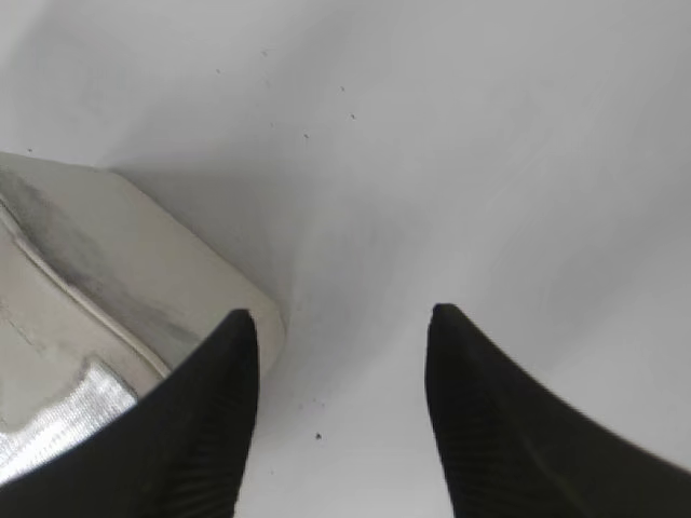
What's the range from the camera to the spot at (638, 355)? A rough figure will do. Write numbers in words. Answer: Two hundred ninety-five millimetres
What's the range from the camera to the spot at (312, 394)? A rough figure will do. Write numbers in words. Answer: Three hundred twenty millimetres
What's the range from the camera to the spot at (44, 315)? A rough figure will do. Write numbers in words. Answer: One hundred ninety-seven millimetres
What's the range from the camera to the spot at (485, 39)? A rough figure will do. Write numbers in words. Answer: Three hundred two millimetres
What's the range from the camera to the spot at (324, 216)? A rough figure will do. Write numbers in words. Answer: Three hundred seventeen millimetres
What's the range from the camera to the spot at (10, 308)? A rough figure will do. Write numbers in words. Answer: One hundred ninety-seven millimetres
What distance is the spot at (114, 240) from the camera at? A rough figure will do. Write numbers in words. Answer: Two hundred forty-six millimetres
